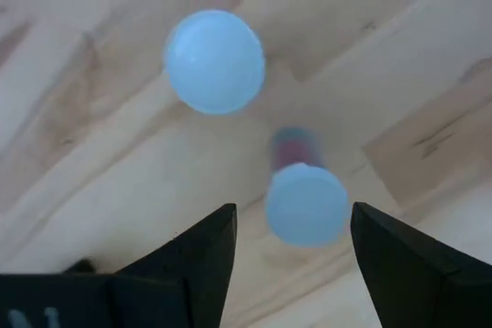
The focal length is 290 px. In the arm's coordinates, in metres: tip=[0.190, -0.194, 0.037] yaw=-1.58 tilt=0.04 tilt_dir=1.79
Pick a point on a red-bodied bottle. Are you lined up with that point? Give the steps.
Red-bodied bottle: at (304, 202)
Spot straight below the gripper: (290, 214)
Offset right in the image ≈ 0.004 m
Offset up in the image ≈ 0.010 m
Image right, in the arm's axes = (cos(yaw), sin(yaw)) = (cos(-1.58), sin(-1.58)) = (-0.009, -1.000)
Image up, in the arm's axes = (-sin(yaw), cos(yaw)) = (1.000, -0.009)
Move = offset right × image right + offset up × image up = 0.004 × (-0.009, -1.000) + 0.010 × (1.000, -0.009) = (0.010, -0.004) m
Goal = tip + move = (0.190, -0.194) + (0.010, -0.004) = (0.200, -0.198) m
Distance to move = √(0.010² + (-0.004)²) = 0.011 m
Lined up (within 0.02 m)? 0.011 < 0.02, so yes
